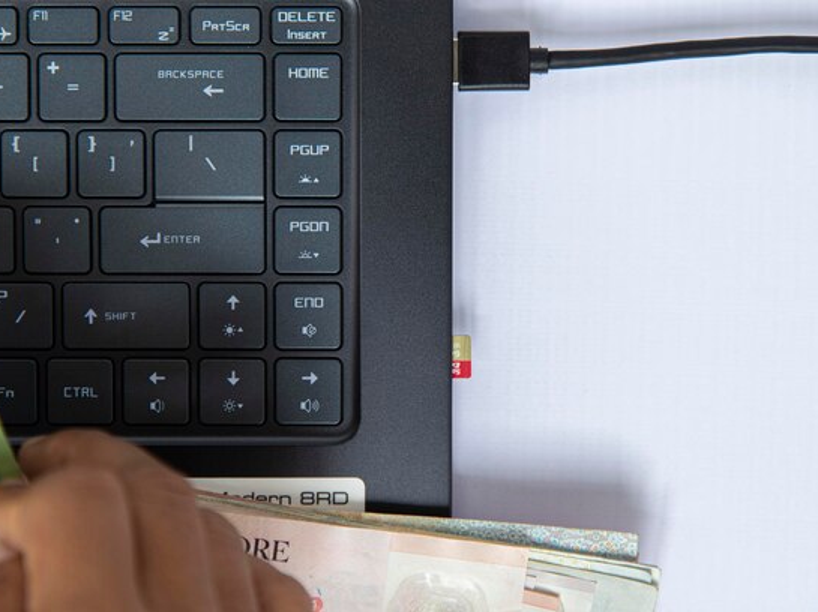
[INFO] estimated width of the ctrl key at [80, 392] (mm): 16
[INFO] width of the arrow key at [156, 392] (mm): 16
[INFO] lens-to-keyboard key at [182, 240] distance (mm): 327
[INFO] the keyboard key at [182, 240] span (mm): 40
